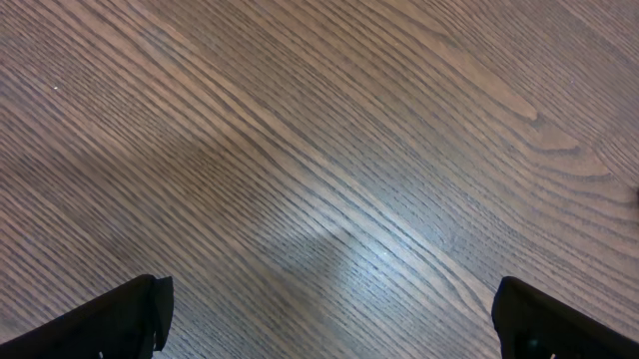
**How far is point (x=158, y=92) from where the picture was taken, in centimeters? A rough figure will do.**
18 centimeters

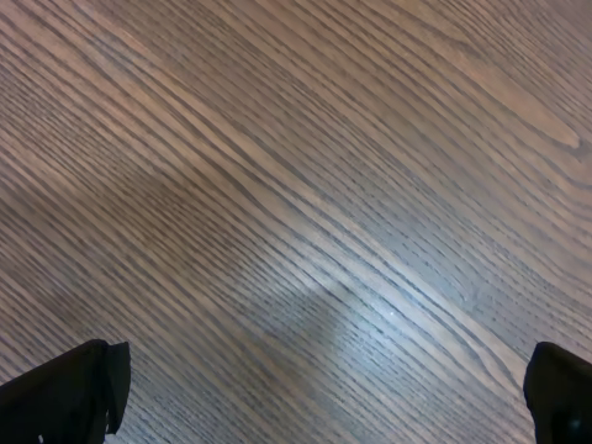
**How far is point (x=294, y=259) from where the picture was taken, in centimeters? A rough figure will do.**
19 centimeters

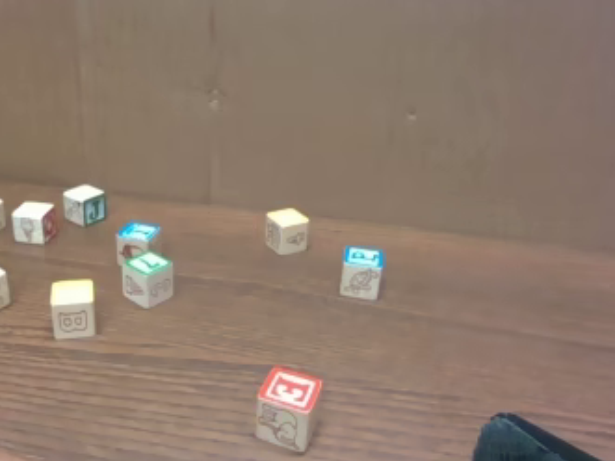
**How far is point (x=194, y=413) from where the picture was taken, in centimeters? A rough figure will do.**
36 centimeters

